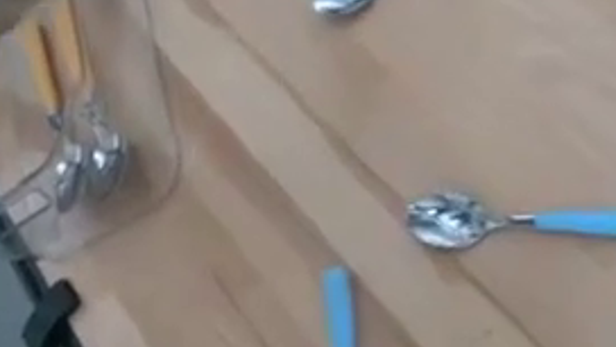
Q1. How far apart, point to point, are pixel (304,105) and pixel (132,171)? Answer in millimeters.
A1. 145 mm

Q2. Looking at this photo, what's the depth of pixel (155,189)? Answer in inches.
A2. It's about 20.2 in away.

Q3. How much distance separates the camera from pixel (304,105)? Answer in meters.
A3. I'd estimate 0.461 m.

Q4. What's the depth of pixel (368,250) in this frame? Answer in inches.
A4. It's roughly 16.2 in from the lens.

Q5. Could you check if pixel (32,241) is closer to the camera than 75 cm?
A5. yes

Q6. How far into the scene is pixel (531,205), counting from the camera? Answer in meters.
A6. It's about 0.368 m away.

